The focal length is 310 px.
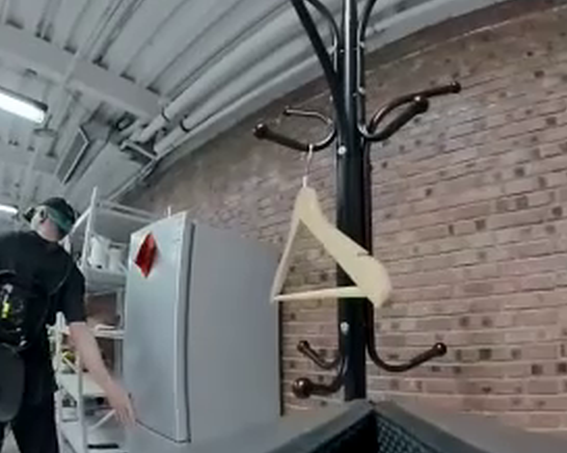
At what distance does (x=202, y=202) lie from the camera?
246.5 centimetres

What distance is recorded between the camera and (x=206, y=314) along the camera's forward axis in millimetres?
1214

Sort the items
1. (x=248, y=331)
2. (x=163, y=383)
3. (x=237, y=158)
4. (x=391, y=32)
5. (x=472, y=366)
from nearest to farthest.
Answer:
(x=472, y=366)
(x=163, y=383)
(x=248, y=331)
(x=391, y=32)
(x=237, y=158)

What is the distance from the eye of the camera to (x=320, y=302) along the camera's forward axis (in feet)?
4.687

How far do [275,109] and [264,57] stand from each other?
1.192ft

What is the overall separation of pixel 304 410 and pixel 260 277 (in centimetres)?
66.2

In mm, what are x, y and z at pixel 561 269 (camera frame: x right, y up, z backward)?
(900, -127, -755)

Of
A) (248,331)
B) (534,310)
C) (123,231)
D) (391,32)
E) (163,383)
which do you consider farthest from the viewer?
(123,231)

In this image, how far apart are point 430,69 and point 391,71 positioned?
0.755 ft

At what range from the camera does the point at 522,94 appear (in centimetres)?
99.3

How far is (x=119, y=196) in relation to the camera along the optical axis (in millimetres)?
3952

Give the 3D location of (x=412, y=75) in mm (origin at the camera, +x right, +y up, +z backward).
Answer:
(606, 778, -1416)

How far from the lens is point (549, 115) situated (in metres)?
0.896

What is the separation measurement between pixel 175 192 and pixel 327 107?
167.9 centimetres

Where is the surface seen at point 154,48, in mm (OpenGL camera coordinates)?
(-991, 1291, -2217)

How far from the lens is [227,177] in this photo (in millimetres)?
2302

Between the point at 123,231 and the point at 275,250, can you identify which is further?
the point at 123,231

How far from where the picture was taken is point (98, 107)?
2857 millimetres

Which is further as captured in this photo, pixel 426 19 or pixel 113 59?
pixel 113 59

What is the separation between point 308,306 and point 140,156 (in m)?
2.267

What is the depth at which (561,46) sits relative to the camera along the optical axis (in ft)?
2.956

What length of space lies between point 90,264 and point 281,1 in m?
2.168

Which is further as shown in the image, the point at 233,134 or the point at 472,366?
the point at 233,134
